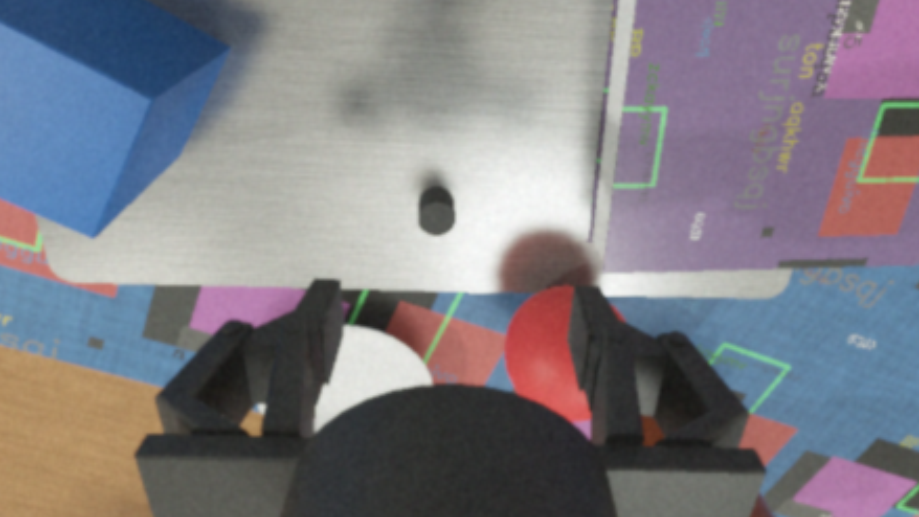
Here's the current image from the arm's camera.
What left-right shift would put the TCP in line with the ball? -> Right by 3.4 cm
so is the book left of the tool tip or what -> No
What's the depth of the cap in this frame? -> 23.2 cm
